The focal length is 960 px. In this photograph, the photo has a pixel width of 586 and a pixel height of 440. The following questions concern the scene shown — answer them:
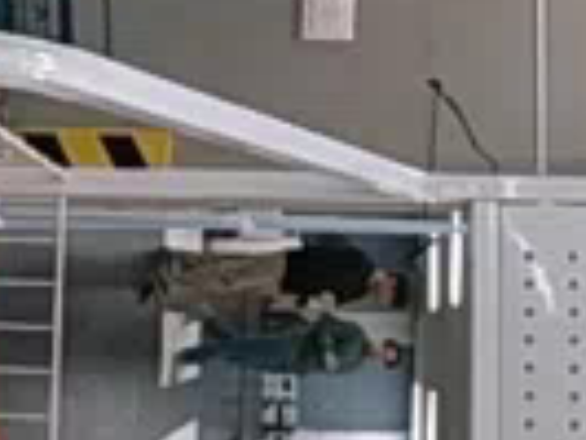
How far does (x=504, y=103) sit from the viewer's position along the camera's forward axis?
7.377 ft

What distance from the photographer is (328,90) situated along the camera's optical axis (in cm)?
226.9

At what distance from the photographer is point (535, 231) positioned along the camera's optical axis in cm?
56.6

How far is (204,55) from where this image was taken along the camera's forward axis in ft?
7.53

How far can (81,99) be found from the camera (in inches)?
14.10

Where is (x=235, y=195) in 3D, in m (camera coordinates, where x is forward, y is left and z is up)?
(0.581, 0.036, 0.014)

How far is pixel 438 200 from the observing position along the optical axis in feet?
1.84

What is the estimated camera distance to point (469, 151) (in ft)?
7.31

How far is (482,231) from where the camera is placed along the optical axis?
564mm

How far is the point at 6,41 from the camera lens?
33.7cm
